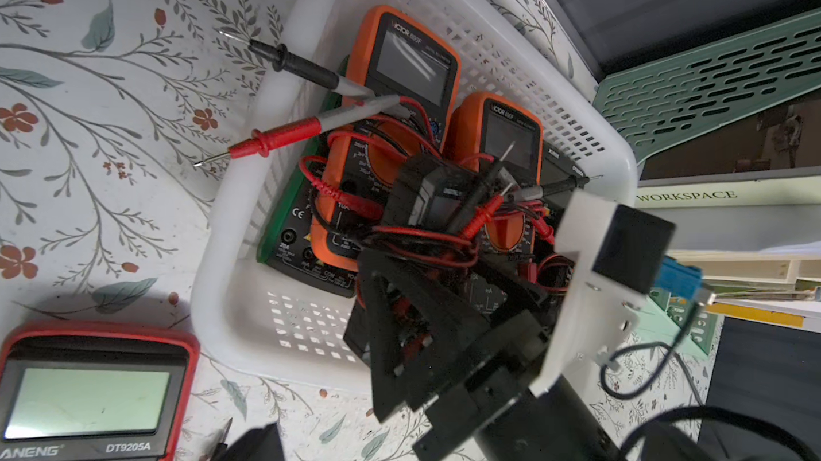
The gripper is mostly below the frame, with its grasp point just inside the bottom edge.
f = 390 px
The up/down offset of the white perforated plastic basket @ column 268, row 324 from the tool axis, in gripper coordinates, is 6.4 centimetres down.
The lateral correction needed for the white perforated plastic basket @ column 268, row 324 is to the left.
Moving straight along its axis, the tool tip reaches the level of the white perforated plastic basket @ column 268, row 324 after 11.8 centimetres.
